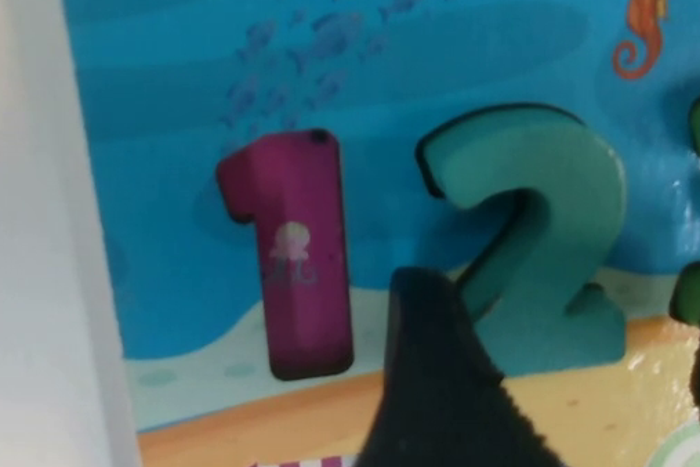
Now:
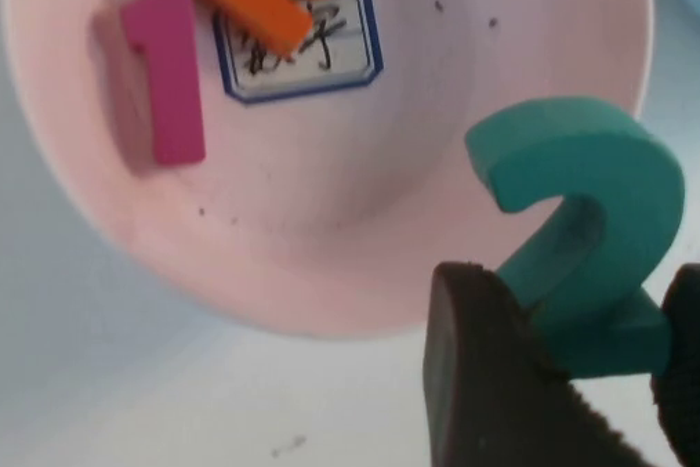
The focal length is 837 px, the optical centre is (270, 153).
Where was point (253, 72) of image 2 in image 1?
out of view
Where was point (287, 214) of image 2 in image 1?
out of view
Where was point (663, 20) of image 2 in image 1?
out of view
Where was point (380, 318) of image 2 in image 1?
out of view
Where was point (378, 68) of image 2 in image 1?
out of view
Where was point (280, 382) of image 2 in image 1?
out of view
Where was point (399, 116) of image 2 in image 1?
out of view
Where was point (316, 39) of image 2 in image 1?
out of view
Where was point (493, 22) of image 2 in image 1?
out of view
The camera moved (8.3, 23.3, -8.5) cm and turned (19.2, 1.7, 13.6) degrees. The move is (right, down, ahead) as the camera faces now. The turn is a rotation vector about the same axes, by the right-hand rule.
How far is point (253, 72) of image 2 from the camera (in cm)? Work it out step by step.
Match in image 1: out of view, so can't triangulate
Depth: about 19.3 cm
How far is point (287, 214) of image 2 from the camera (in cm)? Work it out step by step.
Match in image 1: out of view, so can't triangulate
Depth: about 19.3 cm
